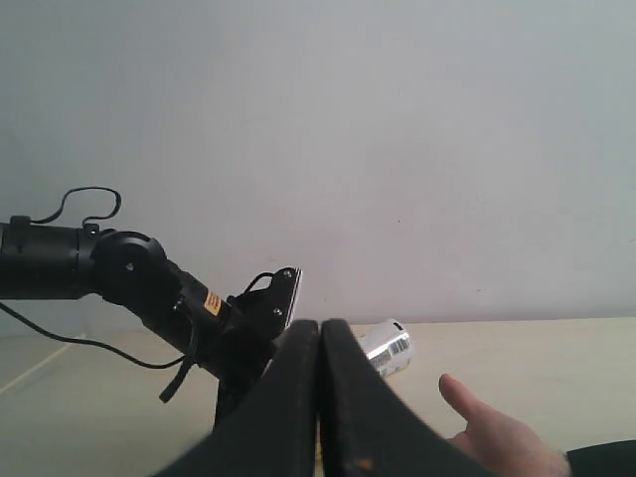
<question>is the point at (609, 289) nearer to camera compared to the point at (72, 394)
Write 1 for yes and 0 for no.</question>
<answer>1</answer>
<question>how far away is the point at (192, 420) from the camera in this shot
Measure in cm. Tell me briefly.</question>
<answer>About 67.0 cm from the camera.</answer>
<question>Depth of the point at (629, 360) from the viewer? Measure in cm. Tell me briefly.</question>
<answer>It's roughly 56.8 cm from the lens.</answer>
<question>What is the depth value of the point at (576, 79)? Measure in cm. Tell me briefly.</question>
<answer>I'd estimate 59.2 cm.</answer>
<question>How much distance separates the camera from the point at (436, 197)? Measure in cm. Tell me briefly.</question>
<answer>Maybe 70.3 cm.</answer>
<question>How much distance separates the camera from the point at (396, 188)? Measure in cm. Tell me briefly.</question>
<answer>Depth: 71.9 cm.</answer>
